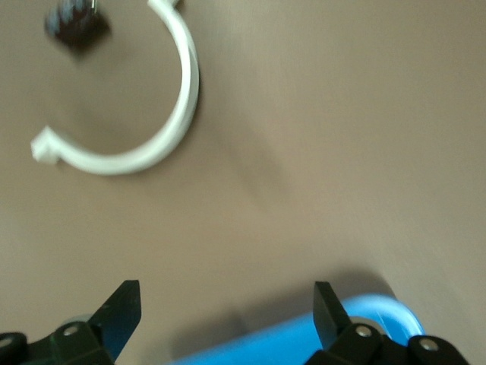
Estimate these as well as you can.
Determine the lateral and vertical displacement of the end effector required to align it with the white curved bracket at column 152, row 148 in the tool frame. A rough figure will do. Tell me briefly. Just 3 inches left and 3 inches up.
tcp to the white curved bracket at column 152, row 148 along the approach axis, how far
A rough figure will do. Tell me briefly. 4 inches from the fingertips.
